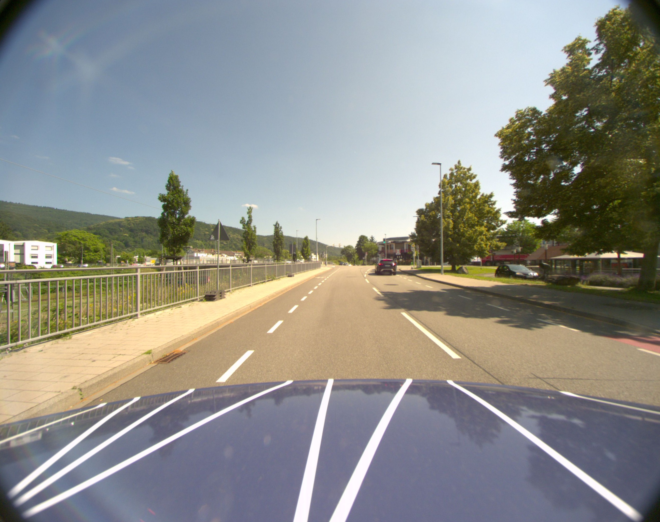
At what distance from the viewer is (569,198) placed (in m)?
8.25

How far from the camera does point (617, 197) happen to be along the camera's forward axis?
676 centimetres

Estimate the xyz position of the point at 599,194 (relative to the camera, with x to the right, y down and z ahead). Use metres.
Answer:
(9.89, -2.55, 8.57)

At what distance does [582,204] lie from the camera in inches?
343

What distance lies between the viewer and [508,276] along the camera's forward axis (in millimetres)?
19893

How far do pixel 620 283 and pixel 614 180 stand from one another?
1267 cm

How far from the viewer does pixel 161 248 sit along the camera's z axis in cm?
928

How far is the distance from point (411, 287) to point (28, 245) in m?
122

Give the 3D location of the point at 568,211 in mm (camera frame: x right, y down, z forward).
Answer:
(8581, -1859, 8379)

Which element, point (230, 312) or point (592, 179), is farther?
point (592, 179)

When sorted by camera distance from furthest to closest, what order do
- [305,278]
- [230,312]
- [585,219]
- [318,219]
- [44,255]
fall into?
[44,255] → [318,219] → [305,278] → [585,219] → [230,312]

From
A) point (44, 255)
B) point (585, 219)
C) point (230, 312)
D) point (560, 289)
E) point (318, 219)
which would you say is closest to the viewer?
point (230, 312)

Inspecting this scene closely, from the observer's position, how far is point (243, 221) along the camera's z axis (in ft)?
54.1

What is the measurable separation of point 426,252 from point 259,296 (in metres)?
23.4

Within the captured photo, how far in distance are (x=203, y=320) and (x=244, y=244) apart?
10.7 meters

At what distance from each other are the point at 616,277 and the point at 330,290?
720 inches

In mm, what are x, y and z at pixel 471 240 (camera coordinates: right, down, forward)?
(15052, -2444, 24889)

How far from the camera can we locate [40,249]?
78.5m

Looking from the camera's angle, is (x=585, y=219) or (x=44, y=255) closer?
(x=585, y=219)

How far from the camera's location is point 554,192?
8845 millimetres

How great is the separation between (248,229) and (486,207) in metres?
24.1

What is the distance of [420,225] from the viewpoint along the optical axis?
2597 cm

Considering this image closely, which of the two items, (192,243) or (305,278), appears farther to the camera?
(305,278)
